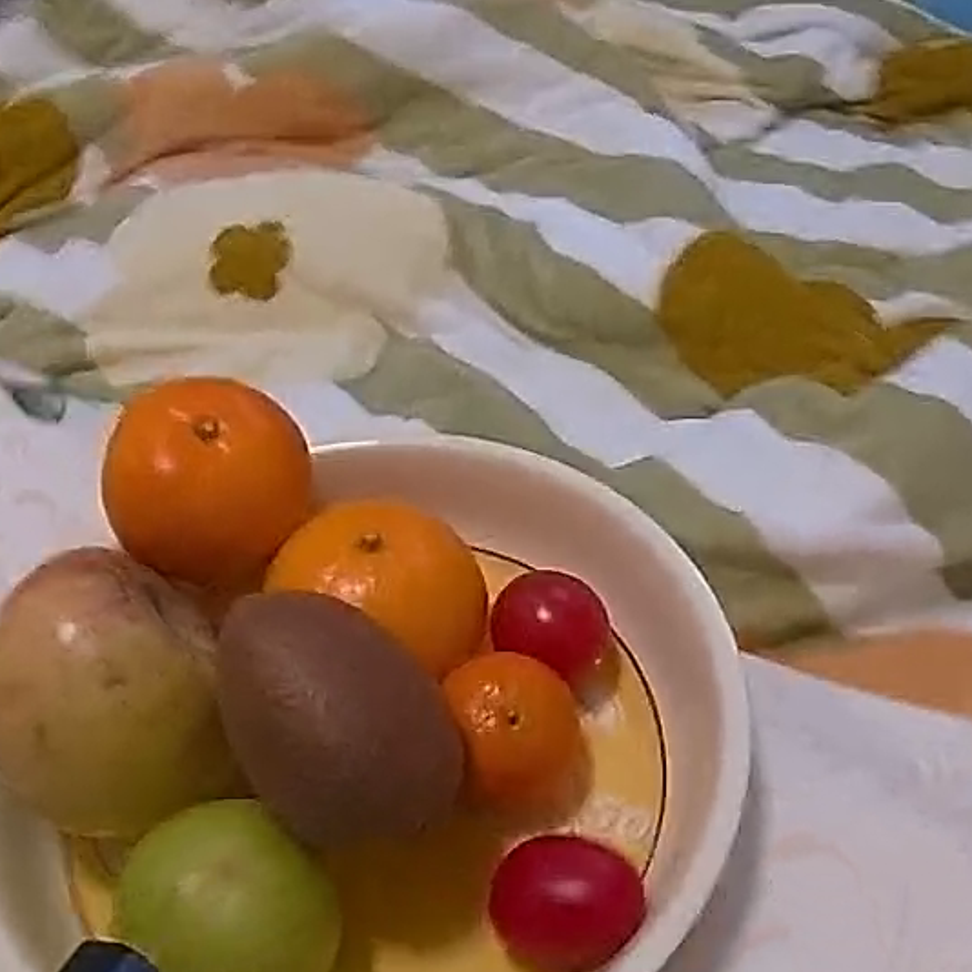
Prompt: I need the width of the kiwi. (in cm)
Response: 4.4

Prompt: Which is nearer to the camera, would you say: the kiwi or the small orange at pixel (204, 472)?
Response: kiwi

Prompt: For this image, determine the depth of the cherry tomato at pixel (568, 898). (in cm)
Response: 23.8

